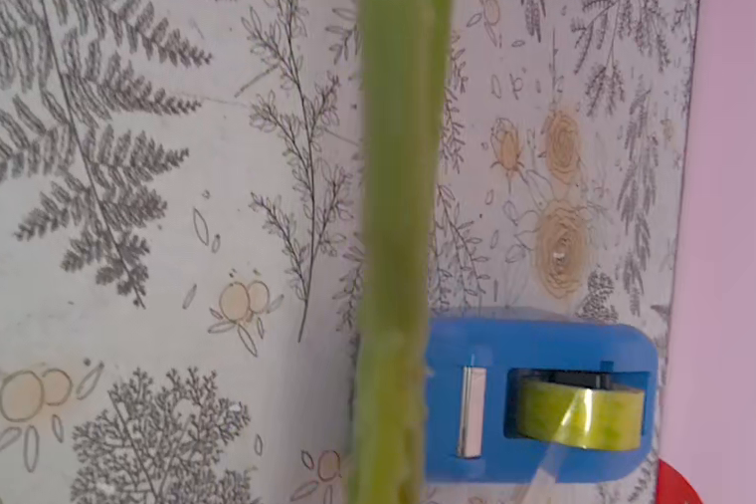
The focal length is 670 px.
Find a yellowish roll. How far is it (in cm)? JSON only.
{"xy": [587, 417], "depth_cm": 22.0}
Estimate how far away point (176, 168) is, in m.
0.18
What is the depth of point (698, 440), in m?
0.40
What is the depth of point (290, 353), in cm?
20.7
